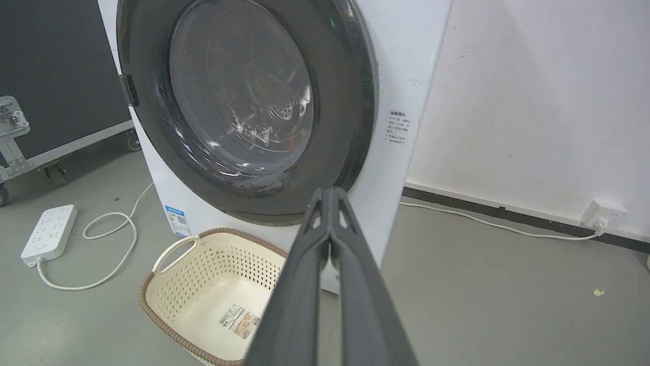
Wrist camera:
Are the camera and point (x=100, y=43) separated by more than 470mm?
Yes
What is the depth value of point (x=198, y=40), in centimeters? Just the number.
43.3
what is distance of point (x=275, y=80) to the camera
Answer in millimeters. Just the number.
421
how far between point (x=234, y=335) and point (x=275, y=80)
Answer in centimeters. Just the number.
54.2
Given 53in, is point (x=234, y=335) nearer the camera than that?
Yes
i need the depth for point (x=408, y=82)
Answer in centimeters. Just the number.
32.6
